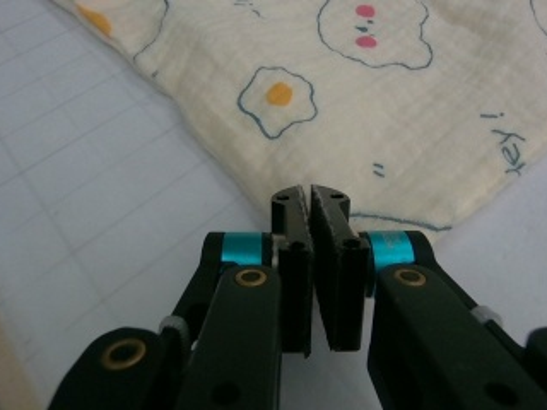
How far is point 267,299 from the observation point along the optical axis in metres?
0.063

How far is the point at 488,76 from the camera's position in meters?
0.153

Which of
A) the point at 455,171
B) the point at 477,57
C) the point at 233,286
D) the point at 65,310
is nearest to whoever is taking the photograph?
the point at 233,286

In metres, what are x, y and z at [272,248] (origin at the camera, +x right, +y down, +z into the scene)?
(0.000, 0.010, 0.084)

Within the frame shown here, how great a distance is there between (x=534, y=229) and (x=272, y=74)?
10.8 centimetres

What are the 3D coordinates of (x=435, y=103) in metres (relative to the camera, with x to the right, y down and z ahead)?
(0.063, -0.040, 0.146)

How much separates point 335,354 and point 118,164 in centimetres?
9.7

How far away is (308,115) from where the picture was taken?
14.1 centimetres

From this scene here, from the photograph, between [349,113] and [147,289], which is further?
[349,113]

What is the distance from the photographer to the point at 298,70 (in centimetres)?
15.1

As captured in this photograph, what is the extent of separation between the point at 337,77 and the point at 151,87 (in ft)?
0.250

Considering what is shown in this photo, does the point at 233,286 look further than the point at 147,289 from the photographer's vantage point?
No

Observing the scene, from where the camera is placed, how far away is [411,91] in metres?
0.149

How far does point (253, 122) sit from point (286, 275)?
0.077 meters

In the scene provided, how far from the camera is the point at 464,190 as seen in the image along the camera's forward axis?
0.126 metres

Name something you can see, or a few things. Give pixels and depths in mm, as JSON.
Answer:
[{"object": "cloth", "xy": [385, 103], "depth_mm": 146}]

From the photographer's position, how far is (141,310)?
0.355 ft

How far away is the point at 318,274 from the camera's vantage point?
0.289ft
